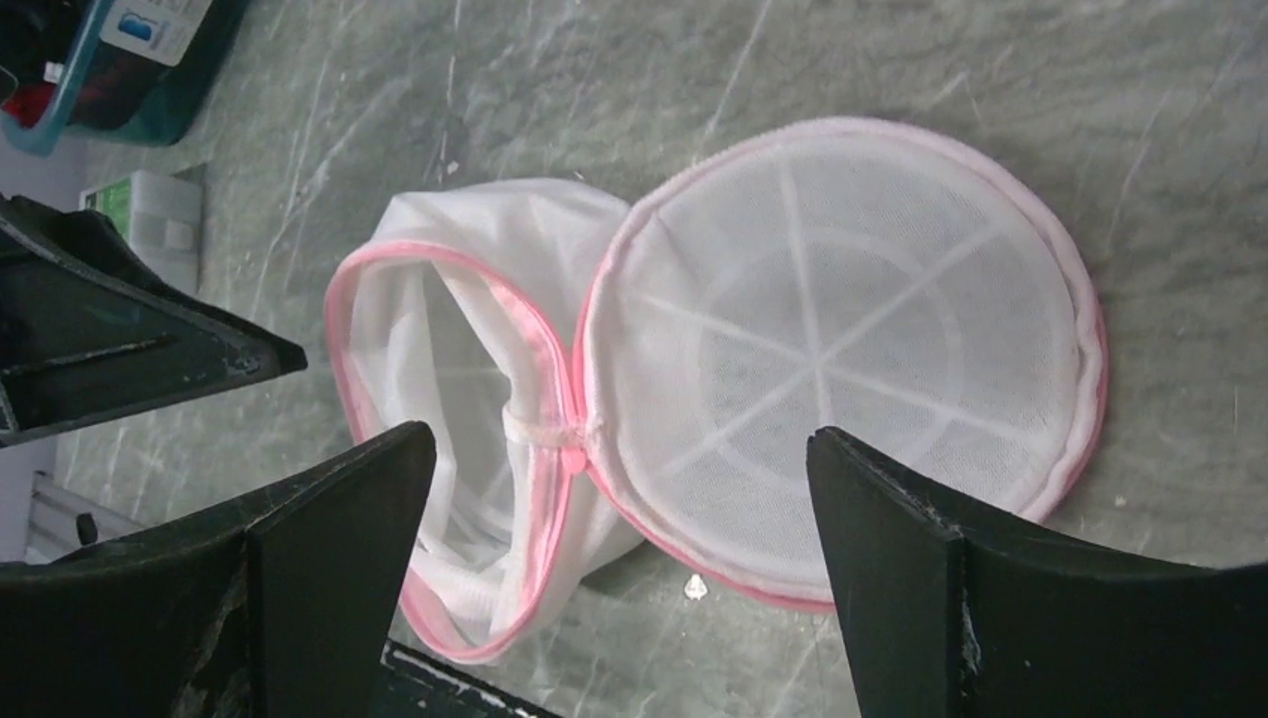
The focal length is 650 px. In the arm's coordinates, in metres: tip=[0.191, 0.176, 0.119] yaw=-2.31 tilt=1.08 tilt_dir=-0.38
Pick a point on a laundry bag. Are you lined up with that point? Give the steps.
Laundry bag: at (838, 283)
Going straight down, the gripper lands at: (769, 432)
Gap right in the picture ≈ 0.024 m
Gap up in the picture ≈ 0.049 m
Picture right, in the arm's axes = (cos(yaw), sin(yaw)) = (cos(-2.31), sin(-2.31)) = (-0.674, -0.739)
Picture up, in the arm's axes = (-sin(yaw), cos(yaw)) = (0.739, -0.674)
Move = gap right × picture right + gap up × picture up = 0.024 × (-0.674, -0.739) + 0.049 × (0.739, -0.674) = (0.020, -0.051) m
Goal = tip + move = (0.191, 0.176) + (0.020, -0.051) = (0.211, 0.125) m
Distance to move = √(0.020² + (-0.051)²) = 0.055 m
Lined up (within 0.02 m)? 0.055 ≥ 0.02, so no
